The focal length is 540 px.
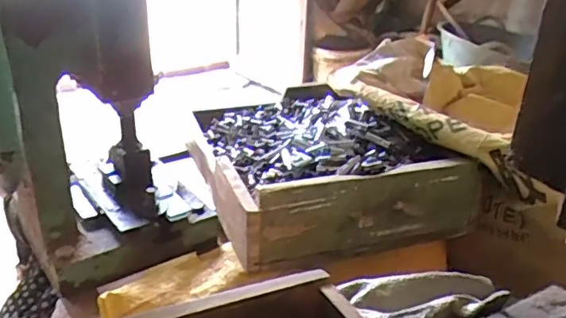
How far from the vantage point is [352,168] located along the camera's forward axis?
72.6 centimetres

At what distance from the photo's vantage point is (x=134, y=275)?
700 millimetres

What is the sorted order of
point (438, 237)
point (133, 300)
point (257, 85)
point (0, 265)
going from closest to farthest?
point (133, 300) < point (438, 237) < point (0, 265) < point (257, 85)

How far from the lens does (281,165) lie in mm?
773

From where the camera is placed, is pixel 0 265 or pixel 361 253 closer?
pixel 361 253

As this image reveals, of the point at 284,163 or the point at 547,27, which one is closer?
the point at 547,27

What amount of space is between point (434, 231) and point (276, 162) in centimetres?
24.2

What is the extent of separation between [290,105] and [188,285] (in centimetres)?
48.6

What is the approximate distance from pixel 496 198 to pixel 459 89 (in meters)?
0.297

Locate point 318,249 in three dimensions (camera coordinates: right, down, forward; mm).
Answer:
(46, 117, 707)

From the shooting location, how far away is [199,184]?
1004mm

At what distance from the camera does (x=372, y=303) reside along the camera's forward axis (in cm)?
55.8

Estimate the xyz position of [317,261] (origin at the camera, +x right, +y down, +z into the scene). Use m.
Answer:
(0.045, 0.135, 0.713)

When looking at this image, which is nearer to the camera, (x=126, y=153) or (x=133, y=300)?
(x=133, y=300)

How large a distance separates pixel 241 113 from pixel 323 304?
582 mm

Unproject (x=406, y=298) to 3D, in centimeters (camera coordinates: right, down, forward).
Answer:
(12.6, 14.2, 55.5)

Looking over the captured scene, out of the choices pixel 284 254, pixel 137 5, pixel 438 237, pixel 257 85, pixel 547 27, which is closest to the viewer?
pixel 547 27

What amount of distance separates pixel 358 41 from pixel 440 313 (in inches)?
83.01

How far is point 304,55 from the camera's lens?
7.011ft

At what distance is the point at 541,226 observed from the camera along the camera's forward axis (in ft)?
2.425

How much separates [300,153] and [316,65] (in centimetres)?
162.7

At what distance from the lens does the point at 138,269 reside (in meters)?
0.693

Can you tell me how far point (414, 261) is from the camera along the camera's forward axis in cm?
77.4
